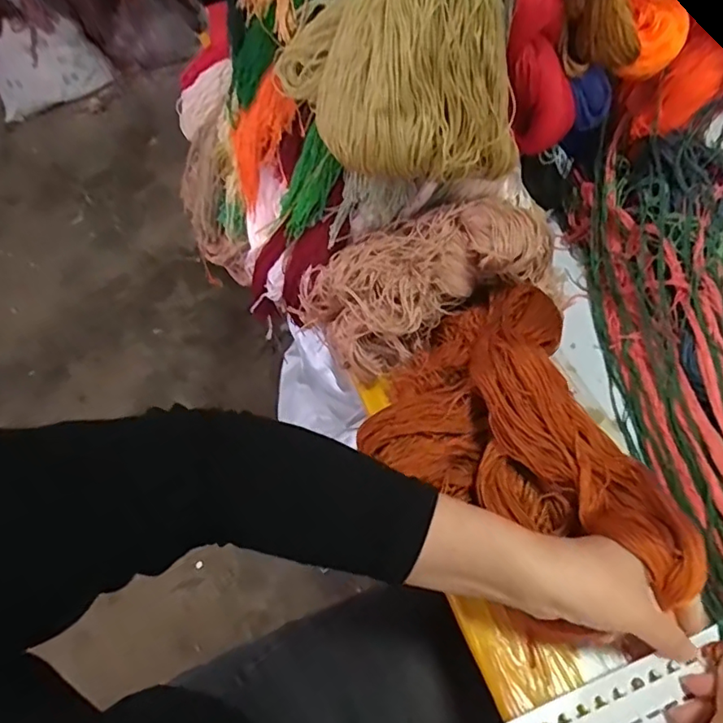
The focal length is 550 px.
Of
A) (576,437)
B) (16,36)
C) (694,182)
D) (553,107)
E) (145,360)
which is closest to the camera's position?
(576,437)

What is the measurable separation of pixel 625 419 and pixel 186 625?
3.173 ft

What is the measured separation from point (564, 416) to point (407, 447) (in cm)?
12.3

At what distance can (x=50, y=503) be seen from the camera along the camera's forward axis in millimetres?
275

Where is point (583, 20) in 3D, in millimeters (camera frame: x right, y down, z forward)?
(180, -274, 455)

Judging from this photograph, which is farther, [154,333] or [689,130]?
[154,333]

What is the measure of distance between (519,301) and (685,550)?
23.6cm

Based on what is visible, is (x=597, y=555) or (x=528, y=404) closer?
(x=597, y=555)

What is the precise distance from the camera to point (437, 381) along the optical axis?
1.509ft

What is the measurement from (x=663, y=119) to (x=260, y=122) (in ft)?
1.236

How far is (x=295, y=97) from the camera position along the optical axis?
464 mm

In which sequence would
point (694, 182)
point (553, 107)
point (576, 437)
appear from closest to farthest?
point (576, 437) < point (553, 107) < point (694, 182)

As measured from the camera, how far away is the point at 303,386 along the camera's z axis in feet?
3.414

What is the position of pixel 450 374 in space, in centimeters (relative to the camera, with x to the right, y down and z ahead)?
(7.7, 1.2, 47.6)

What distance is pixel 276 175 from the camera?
1.717ft

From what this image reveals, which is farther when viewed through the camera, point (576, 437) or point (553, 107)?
point (553, 107)

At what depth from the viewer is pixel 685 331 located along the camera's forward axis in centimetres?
46.6

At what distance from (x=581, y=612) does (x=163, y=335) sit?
1311mm

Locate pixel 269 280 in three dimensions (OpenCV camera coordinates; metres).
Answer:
(-0.088, -0.077, 0.541)

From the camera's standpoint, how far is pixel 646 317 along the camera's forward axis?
0.494 meters

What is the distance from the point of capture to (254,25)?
0.485 m

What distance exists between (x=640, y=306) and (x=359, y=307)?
26.0 centimetres

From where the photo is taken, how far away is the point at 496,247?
1.516ft
